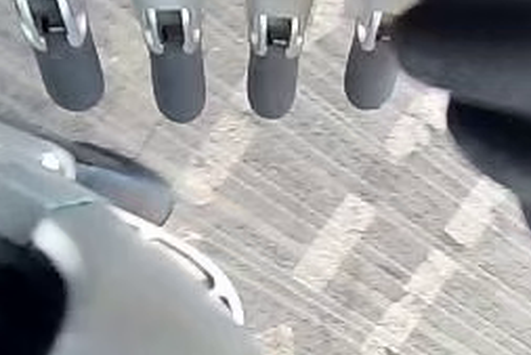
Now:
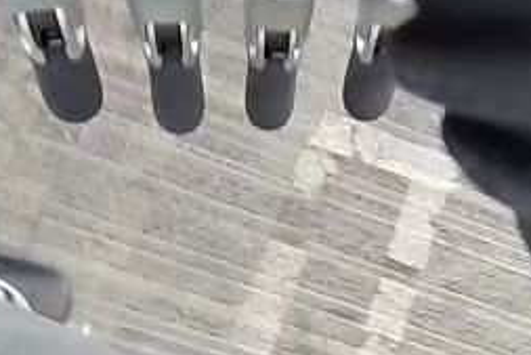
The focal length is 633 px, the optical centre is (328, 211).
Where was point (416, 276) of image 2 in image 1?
[462, 253]
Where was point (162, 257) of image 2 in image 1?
[252, 188]
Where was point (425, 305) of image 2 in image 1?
[461, 279]
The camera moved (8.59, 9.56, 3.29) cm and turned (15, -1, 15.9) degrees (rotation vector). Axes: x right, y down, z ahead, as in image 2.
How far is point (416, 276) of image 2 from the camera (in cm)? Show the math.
Match in image 1: (462, 253)
Lens distortion: small
Without the rotation = (462, 253) rotated by (-15, 1, -15.9) degrees = (510, 382)
Disparity in y = 382 - 276 = 106 px
Pixels from centre = 382 - 211 = 171 px
Depth = (focal length * move down - pixels from centre * move ahead) / disparity = (633 * 9.56 - 171 * 3.29) / 106 = (6051.48 - 562.59) / 106 = 5488.89 / 106 = 51.8 cm
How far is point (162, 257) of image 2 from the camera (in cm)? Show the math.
Match in image 1: (252, 188)
Lens distortion: small
Without the rotation = (252, 188) rotated by (-15, 1, -15.9) degrees = (281, 375)
Disparity in x = 281 - 162 = 119 px
Pixels from centre = 281 - 328 = -47 px
Depth = (focal length * move right - pixels from centre * move ahead) / disparity = (633 * 8.59 - (-47) * 3.29) / 119 = (5437.47 - (-154.63)) / 119 = 5592.1 / 119 = 47.0 cm
